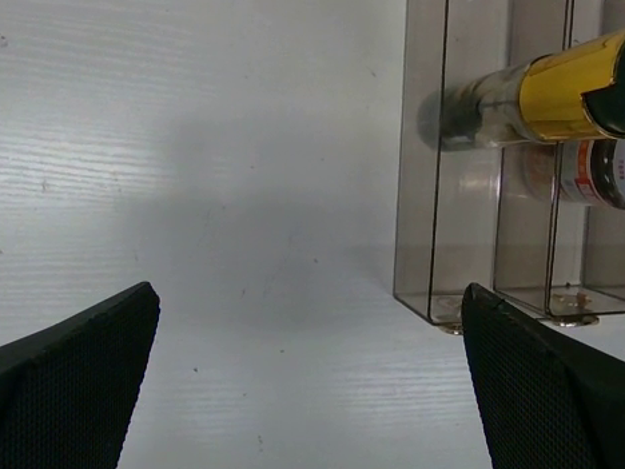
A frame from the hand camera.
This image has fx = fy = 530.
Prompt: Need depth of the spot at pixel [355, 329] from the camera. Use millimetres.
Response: 358

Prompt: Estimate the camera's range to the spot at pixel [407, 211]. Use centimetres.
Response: 35.6

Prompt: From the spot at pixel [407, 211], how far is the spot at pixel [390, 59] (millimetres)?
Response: 101

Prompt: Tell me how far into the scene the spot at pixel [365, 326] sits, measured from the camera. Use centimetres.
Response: 35.9

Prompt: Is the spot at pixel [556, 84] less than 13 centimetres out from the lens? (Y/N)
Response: N

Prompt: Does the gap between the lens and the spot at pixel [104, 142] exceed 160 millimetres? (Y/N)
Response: Y

